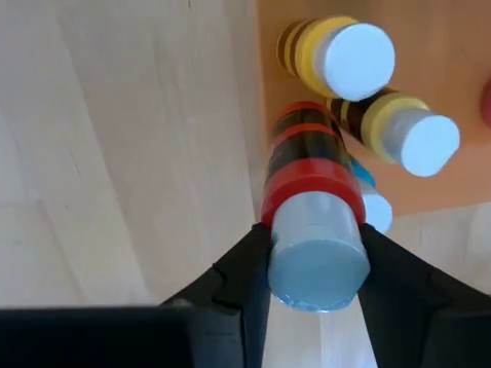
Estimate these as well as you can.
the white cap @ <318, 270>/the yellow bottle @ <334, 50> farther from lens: The yellow bottle.
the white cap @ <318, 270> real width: 1 inch.
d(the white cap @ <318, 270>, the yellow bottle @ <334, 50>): 3 inches.
